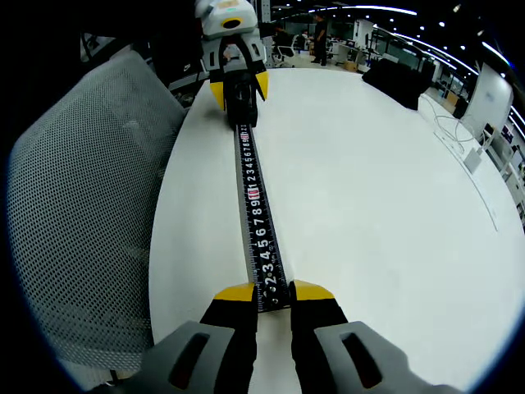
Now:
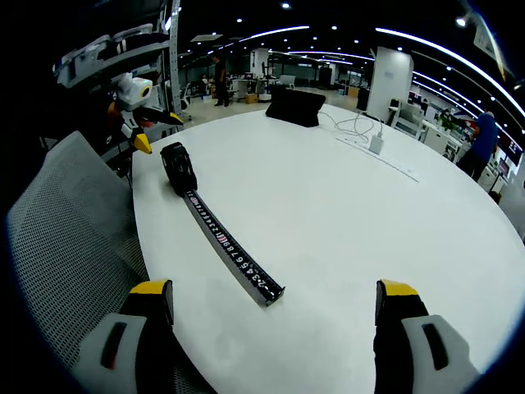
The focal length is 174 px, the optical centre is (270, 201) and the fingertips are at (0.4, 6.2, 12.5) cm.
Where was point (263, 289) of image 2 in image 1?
[267, 289]
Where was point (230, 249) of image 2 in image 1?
[257, 212]
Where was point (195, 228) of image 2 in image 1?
[231, 170]
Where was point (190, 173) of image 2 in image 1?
[252, 105]
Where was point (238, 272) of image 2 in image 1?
[249, 249]
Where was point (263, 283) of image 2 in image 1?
[273, 281]
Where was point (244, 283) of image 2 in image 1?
[251, 267]
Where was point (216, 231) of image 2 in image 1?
[251, 180]
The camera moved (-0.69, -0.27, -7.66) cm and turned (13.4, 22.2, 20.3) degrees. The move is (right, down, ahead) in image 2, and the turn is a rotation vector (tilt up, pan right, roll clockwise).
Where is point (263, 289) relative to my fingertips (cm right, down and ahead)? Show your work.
Same point in image 1: (267, 289)
Lens distortion: small
Without the rotation = (267, 289) rotated by (-13.4, -22.2, -20.3) degrees = (238, 362)
Disparity in y = 362 − 289 = 73 px
Pixels from centre = 362 − 201 = 161 px
Depth = (focal length × move down − pixels from centre × move ahead) / disparity = (174 × (-0.27) − 161 × (-7.66)) / 73 = (-46.98 − (-1233.26)) / 73 = 1186.28 / 73 = 16.3 cm
Right of the camera ≈ -0.7 cm
Down from the camera ≈ 9.0 cm
Offset = (right, down, depth) − fingertips = (-0.7, 9.0, 16.3) − (0.4, 6.2, 12.5) = (-1.1, 2.8, 3.8) cm
Between the fingers? no
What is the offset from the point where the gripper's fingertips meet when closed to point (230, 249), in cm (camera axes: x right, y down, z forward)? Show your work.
Same point in image 1: (257, 212)
Lens distortion: small
Without the rotation = (257, 212) rotated by (-13.4, -22.2, -20.3) degrees = (196, 275)
Disparity in x = 196 − 230 = -34 px
Pixels from centre = 196 − 270 = -74 px
Depth = (focal length × move right − pixels from centre × move ahead) / disparity = (174 × (-0.69) − (-74) × (-7.66)) / (-34) = (-120.06 − 566.84) / (-34) = -686.9 / (-34) = 20.2 cm
Right of the camera ≈ -4.8 cm
Down from the camera ≈ 5.7 cm
Offset = (right, down, depth) − fingertips = (-4.8, 5.7, 20.2) − (0.4, 6.2, 12.5) = (-5.2, -0.5, 7.7) cm
Between the fingers? no
